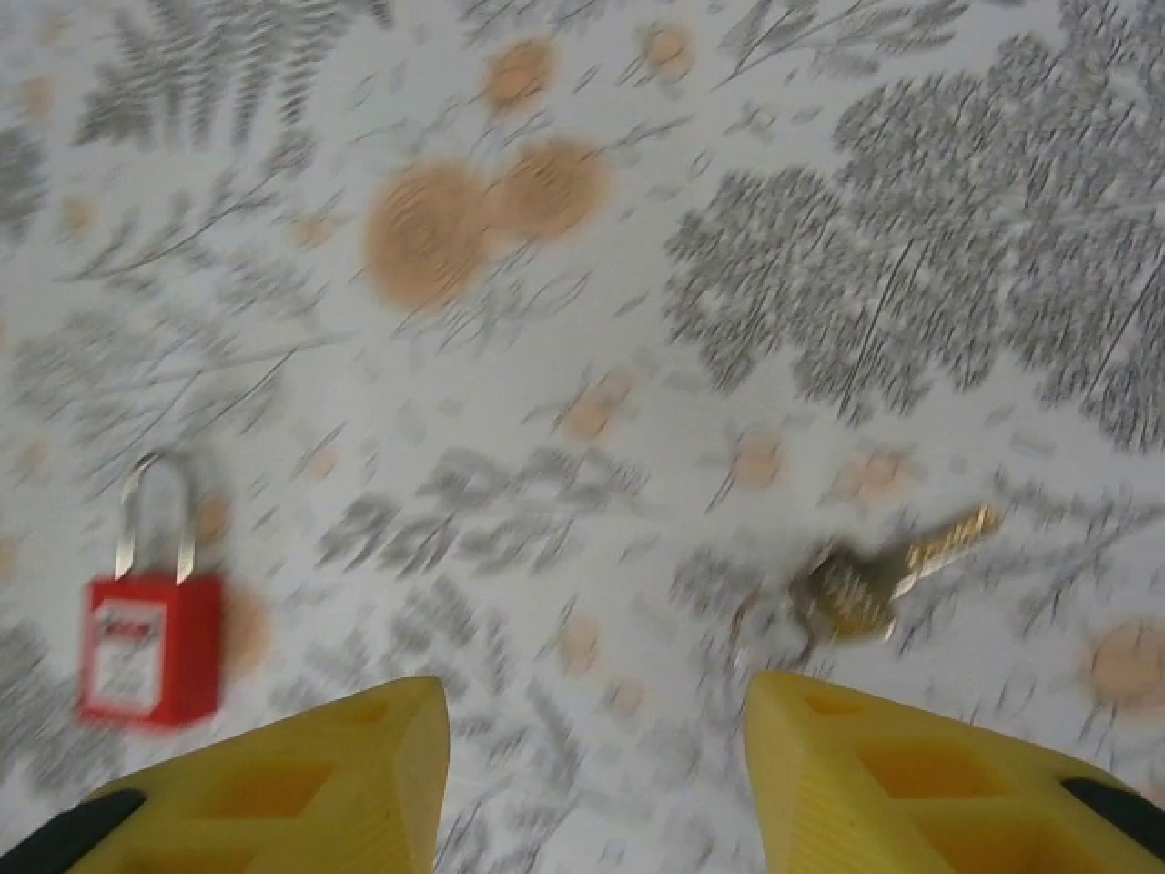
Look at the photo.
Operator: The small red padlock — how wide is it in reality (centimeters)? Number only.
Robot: 4.0
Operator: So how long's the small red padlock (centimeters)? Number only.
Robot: 8.8
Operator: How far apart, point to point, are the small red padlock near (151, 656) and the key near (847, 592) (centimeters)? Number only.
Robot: 20.4
